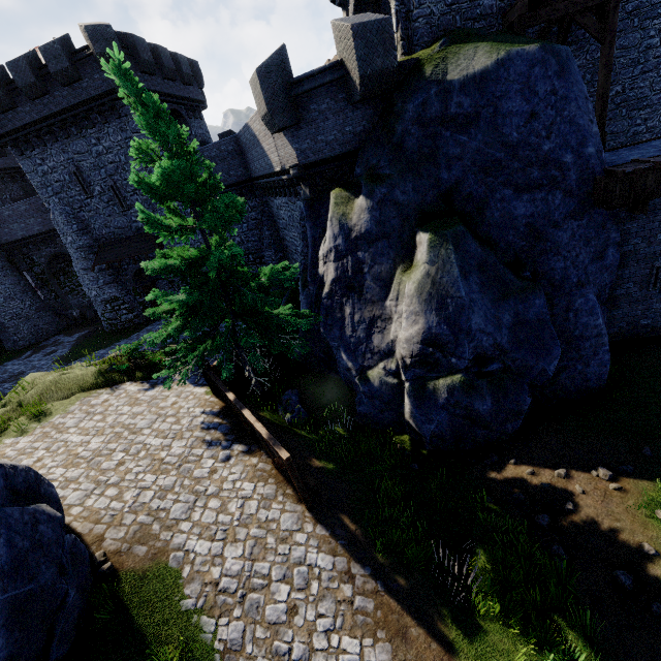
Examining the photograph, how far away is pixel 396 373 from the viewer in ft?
35.3

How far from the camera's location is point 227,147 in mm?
21203

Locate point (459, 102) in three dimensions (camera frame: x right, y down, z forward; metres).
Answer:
(3.85, -6.81, 9.88)

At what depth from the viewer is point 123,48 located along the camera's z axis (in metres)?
19.6

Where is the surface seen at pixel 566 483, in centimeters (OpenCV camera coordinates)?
(579, 376, 811)

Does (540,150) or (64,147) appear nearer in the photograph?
(540,150)

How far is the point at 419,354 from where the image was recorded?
9.84 metres

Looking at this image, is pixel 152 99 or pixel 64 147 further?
pixel 64 147

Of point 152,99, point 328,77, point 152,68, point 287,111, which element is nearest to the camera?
point 152,99

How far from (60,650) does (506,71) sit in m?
16.2

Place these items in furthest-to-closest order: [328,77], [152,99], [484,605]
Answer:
[328,77], [152,99], [484,605]

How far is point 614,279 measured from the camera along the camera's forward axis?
1051cm

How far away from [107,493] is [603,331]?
14.9m

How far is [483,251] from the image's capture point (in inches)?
371

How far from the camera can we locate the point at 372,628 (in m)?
6.31

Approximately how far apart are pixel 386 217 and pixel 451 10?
24.2 feet

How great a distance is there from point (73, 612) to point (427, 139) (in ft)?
45.5

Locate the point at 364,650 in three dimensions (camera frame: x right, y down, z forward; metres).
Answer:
(0.62, 5.86, 6.06)

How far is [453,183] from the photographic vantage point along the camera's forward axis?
999cm

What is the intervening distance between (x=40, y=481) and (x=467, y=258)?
11279mm

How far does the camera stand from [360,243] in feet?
36.0

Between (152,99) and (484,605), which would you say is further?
(152,99)

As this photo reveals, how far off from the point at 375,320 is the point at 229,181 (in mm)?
17158
